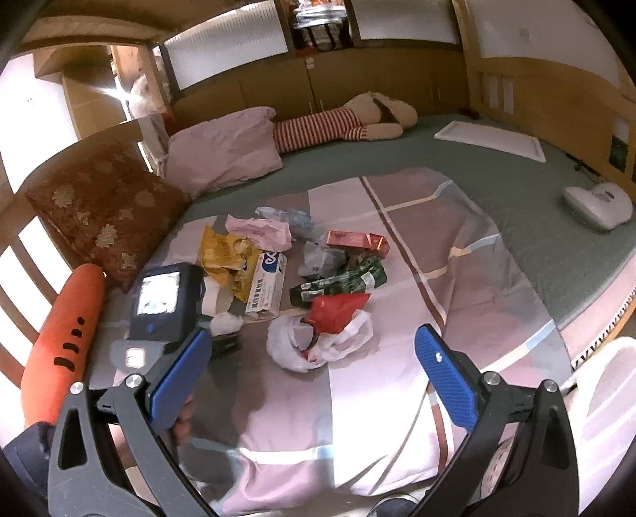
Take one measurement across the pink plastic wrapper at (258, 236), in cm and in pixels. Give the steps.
True size ≈ 5.1 cm
Endpoints: (257, 247), (260, 219)
Apparent size = sqrt((260 - 257)^2 + (247 - 219)^2) = 28 px
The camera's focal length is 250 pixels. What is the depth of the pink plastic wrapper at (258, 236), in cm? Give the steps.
Depth = focal length * true size / apparent size = 250 * 5.1 / 28 = 45.5 cm
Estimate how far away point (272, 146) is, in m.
0.925
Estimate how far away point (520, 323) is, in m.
0.235
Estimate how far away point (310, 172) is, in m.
0.766
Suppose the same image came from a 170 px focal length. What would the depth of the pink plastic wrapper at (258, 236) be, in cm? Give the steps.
Depth = focal length * true size / apparent size = 170 * 5.1 / 28 = 31.0 cm
